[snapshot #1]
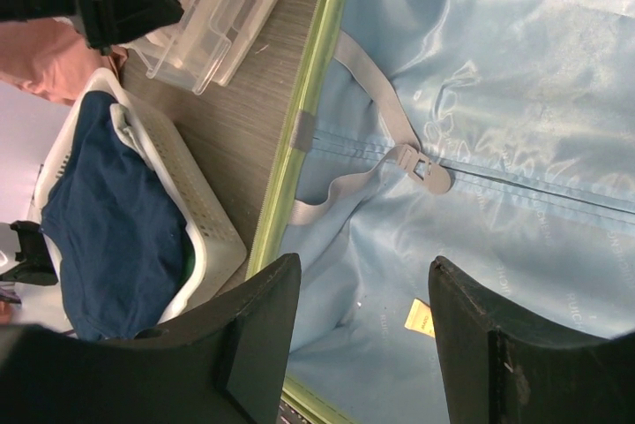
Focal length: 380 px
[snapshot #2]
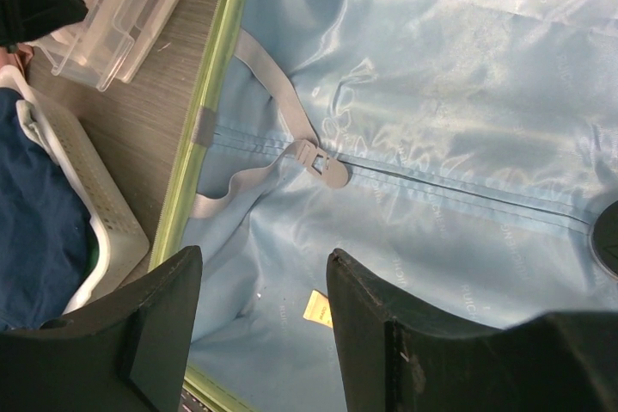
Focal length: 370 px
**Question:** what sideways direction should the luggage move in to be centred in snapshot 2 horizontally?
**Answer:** left

